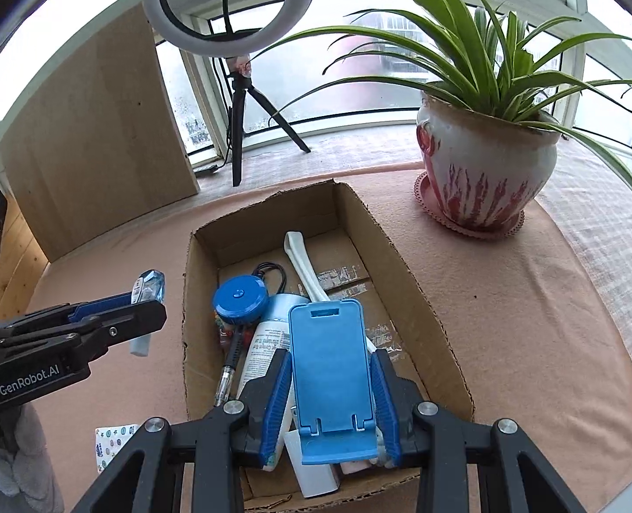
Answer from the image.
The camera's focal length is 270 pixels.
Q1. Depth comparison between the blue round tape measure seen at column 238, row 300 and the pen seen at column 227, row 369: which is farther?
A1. The blue round tape measure

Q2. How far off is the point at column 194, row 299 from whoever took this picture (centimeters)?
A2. 21.8 centimeters

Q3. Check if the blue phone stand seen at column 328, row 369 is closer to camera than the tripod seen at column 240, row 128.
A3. Yep

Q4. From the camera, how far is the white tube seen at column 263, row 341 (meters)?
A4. 0.198 meters

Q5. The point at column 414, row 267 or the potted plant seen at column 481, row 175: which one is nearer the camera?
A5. The potted plant seen at column 481, row 175

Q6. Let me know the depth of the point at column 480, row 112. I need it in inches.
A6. 7.3 inches

